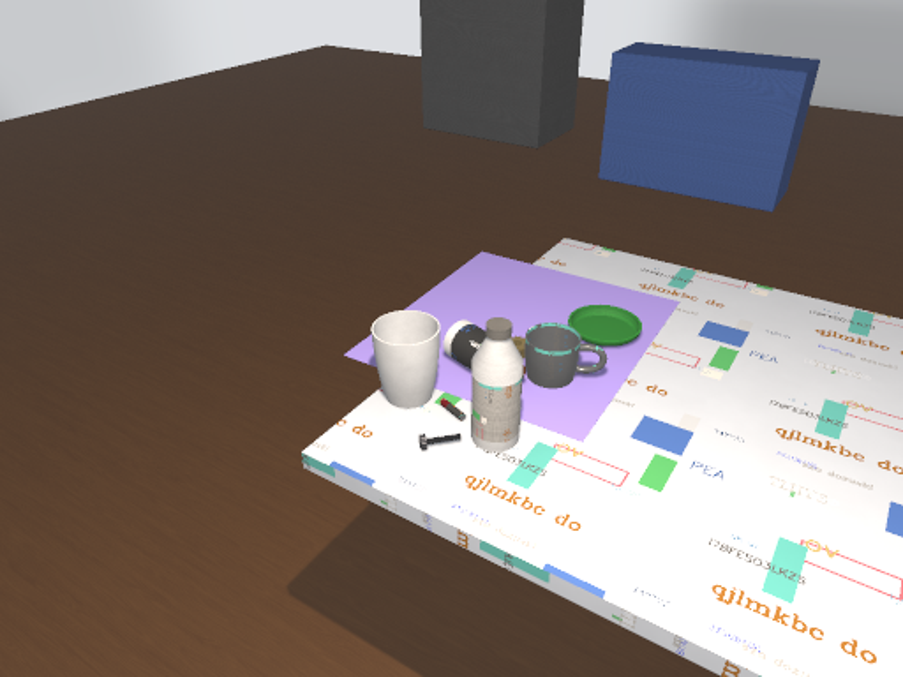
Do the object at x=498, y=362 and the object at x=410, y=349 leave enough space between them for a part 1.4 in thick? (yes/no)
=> yes
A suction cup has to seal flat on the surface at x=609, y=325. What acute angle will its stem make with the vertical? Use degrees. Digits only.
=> 1
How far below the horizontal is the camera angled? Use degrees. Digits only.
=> 32
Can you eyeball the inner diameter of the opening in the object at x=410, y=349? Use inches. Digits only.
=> 3.3
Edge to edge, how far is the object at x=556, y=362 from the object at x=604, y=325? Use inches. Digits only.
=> 2.2
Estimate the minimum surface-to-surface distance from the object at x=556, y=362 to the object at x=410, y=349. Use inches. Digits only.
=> 4.8
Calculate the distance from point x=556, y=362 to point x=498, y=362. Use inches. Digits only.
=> 6.5
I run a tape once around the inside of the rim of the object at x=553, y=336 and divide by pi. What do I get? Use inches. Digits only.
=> 2.9
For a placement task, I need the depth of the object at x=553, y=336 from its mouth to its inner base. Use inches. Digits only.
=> 2.2
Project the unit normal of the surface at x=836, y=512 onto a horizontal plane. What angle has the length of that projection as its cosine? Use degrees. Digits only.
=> 90
